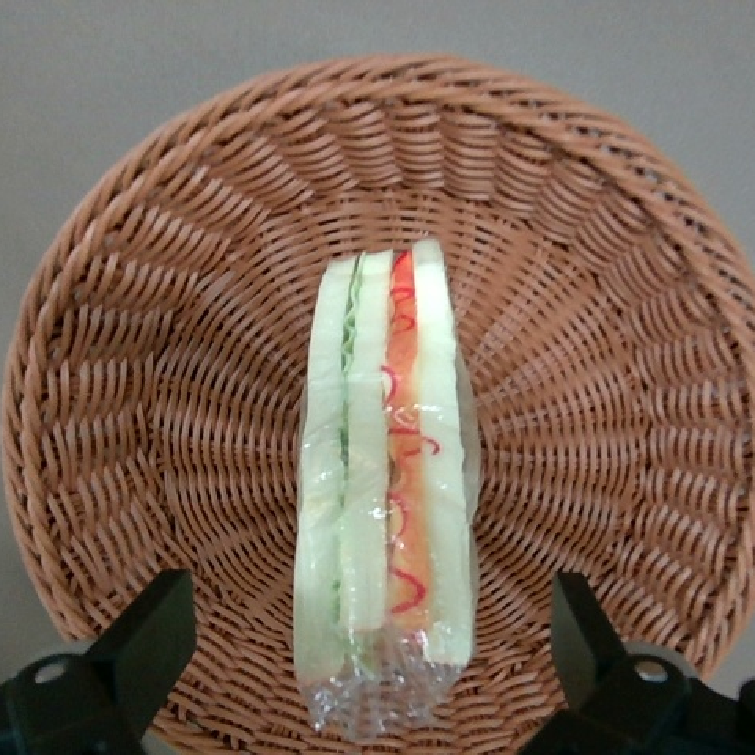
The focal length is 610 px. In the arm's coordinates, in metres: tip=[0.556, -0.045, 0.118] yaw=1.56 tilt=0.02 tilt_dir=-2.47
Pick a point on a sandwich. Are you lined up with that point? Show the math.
Sandwich: pixel (387, 489)
Going straight down, the gripper lands at: (377, 580)
Error right in the image ≈ 0.003 m
Error up in the image ≈ 0.022 m
Image right, in the arm's axes = (cos(yaw), sin(yaw)) = (cos(1.56), sin(1.56)) = (0.011, 1.000)
Image up, in the arm's axes = (-sin(yaw), cos(yaw)) = (-1.000, 0.011)
Move = error right × image right + error up × image up = 0.003 × (0.011, 1.000) + 0.022 × (-1.000, 0.011) = (-0.022, 0.003) m
New position = tip + move = (0.556, -0.045) + (-0.022, 0.003) = (0.534, -0.042) m
Distance to move = √((-0.022)² + 0.003²) = 0.022 m
Lined up (within 0.02 m)? 0.022 ≥ 0.02, so no
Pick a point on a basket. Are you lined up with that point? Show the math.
Basket: pixel (623, 395)
Going straight down, the gripper lands at: (377, 580)
Error right in the image ≈ 0.099 m
Error up in the image ≈ 0.032 m
Image right, in the arm's axes = (cos(yaw), sin(yaw)) = (cos(1.56), sin(1.56)) = (0.011, 1.000)
Image up, in the arm's axes = (-sin(yaw), cos(yaw)) = (-1.000, 0.011)
Move = error right × image right + error up × image up = 0.099 × (0.011, 1.000) + 0.032 × (-1.000, 0.011) = (-0.031, 0.099) m
New position = tip + move = (0.556, -0.045) + (-0.031, 0.099) = (0.525, 0.054) m
Distance to move = √((-0.031)² + 0.099²) = 0.104 m
Lined up (within 0.02 m)? 0.104 ≥ 0.02, so no
